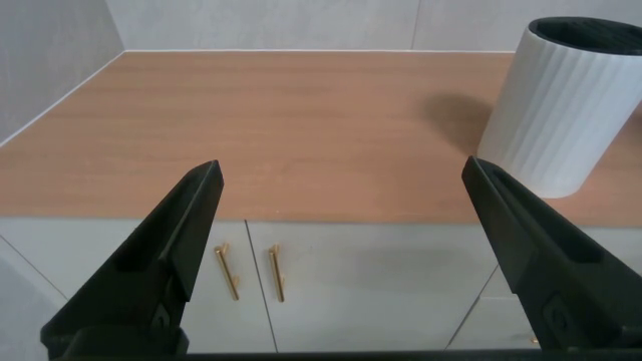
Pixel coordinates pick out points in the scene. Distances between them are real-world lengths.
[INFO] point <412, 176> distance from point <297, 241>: 19.4 centimetres
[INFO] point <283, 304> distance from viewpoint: 63.8 centimetres
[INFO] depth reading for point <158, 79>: 72.8 centimetres
